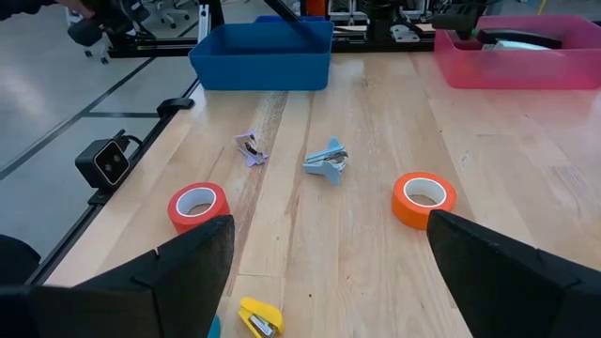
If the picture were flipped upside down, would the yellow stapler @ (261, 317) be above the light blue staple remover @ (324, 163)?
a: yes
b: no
a: yes
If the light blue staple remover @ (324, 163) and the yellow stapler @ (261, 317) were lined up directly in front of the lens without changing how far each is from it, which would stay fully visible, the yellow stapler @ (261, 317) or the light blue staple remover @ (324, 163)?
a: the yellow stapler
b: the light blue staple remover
a: the yellow stapler
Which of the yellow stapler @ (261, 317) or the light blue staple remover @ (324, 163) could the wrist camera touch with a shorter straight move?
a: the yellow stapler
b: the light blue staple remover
a: the yellow stapler
